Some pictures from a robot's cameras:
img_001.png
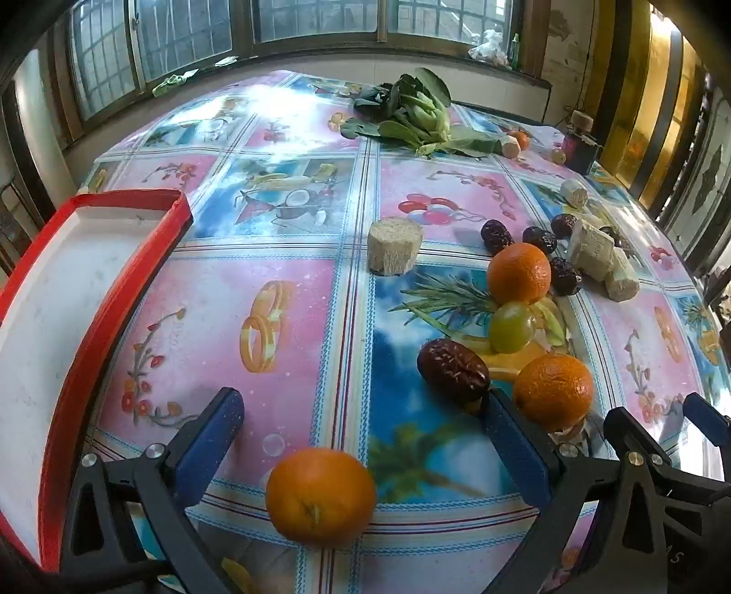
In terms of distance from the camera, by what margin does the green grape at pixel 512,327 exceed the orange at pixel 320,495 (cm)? 4.5 cm.
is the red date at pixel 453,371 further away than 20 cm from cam No.
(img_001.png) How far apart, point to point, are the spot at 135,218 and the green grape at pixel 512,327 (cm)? Close to 27.5 cm.
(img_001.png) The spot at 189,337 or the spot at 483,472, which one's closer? The spot at 483,472, I think.
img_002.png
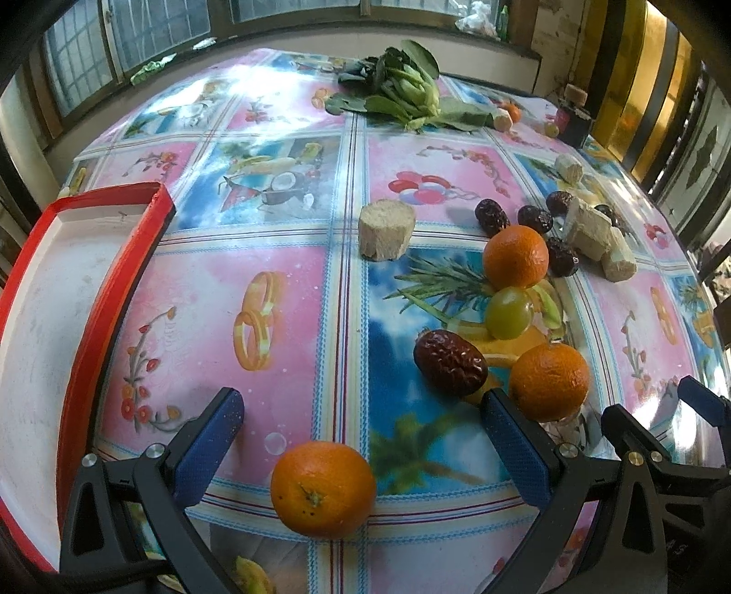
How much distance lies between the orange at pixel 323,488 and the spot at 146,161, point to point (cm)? It comes to 29.6 cm.
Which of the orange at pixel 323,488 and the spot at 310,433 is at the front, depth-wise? Closer: the orange at pixel 323,488
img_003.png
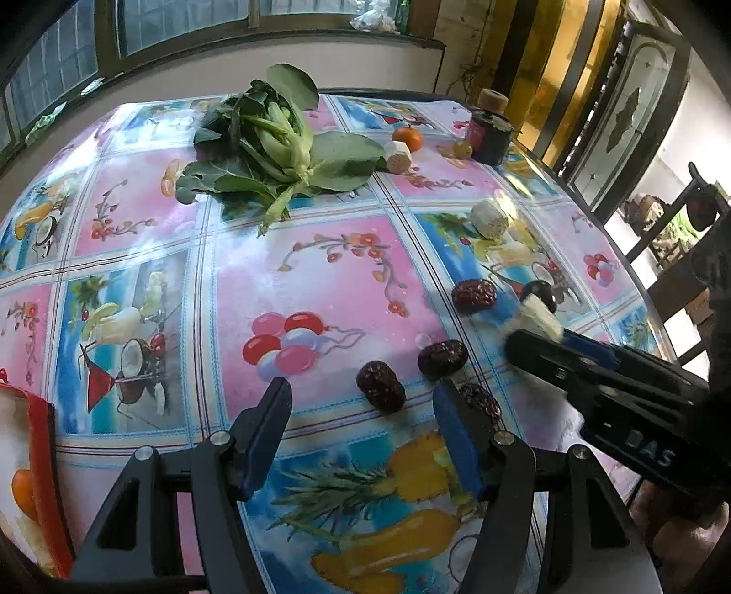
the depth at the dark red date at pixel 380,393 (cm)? Depth: 11.5 cm.
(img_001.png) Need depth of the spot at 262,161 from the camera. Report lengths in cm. Its depth is about 22.5 cm.
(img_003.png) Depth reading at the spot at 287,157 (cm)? Somewhere near 18.3 cm.
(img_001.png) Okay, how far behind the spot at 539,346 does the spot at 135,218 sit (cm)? Around 5.2 cm, I think.
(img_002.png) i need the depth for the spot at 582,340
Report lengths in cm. About 11.5 cm from the camera.
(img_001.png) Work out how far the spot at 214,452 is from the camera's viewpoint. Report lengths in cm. The depth is 7.6 cm.
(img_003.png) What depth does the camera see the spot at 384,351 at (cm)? Depth: 13.9 cm.
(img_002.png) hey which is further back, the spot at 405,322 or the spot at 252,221 Looks like the spot at 252,221.
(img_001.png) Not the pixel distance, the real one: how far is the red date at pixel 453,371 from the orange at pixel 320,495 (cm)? It comes to 6.2 cm.
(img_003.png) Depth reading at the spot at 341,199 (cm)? Maybe 19.7 cm.
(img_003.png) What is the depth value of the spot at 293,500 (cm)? Approximately 9.7 cm.
